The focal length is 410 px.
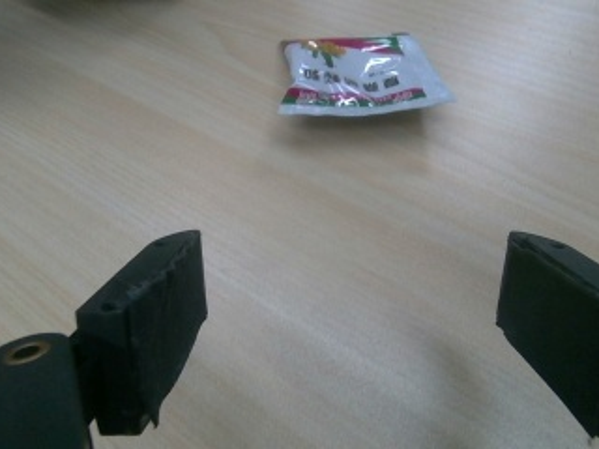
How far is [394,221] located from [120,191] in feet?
0.35

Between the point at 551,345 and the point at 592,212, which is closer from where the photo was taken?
the point at 551,345

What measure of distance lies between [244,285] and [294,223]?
0.03m

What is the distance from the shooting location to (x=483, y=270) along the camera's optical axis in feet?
0.44

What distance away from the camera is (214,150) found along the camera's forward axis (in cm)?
17.3

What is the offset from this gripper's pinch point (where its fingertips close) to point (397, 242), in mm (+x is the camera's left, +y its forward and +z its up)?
(-22, 31, 0)

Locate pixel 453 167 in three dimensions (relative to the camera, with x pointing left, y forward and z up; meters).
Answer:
(-0.062, 0.161, 0.023)

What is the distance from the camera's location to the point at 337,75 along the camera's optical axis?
6.97 inches

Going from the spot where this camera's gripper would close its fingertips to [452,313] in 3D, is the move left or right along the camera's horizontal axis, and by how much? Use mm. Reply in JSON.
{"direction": "right", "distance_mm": 36}

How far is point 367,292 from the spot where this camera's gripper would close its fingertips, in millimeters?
28

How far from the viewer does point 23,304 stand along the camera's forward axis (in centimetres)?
13.7

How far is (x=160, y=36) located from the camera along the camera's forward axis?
0.743 ft

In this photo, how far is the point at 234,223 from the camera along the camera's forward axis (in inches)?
5.96

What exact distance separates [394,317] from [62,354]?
0.309ft

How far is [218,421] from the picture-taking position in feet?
0.37

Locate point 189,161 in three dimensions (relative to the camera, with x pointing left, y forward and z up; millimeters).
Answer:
(45, 170, 26)

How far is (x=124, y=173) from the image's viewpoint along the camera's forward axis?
16.9 centimetres

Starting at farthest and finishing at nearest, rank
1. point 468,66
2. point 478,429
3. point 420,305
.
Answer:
point 468,66
point 420,305
point 478,429

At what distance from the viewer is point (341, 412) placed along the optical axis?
0.370 ft

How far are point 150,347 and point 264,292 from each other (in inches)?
2.65

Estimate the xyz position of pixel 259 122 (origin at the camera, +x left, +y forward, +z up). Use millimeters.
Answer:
(18, 182, 45)

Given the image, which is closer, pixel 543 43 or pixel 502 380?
pixel 502 380

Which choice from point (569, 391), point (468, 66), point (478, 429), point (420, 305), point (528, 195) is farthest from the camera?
point (468, 66)

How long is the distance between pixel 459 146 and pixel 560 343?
0.11 metres

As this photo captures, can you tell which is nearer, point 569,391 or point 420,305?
point 569,391

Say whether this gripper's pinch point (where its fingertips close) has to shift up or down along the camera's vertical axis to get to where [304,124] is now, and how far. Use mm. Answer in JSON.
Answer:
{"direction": "up", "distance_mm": 51}

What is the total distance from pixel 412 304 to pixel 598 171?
0.324ft
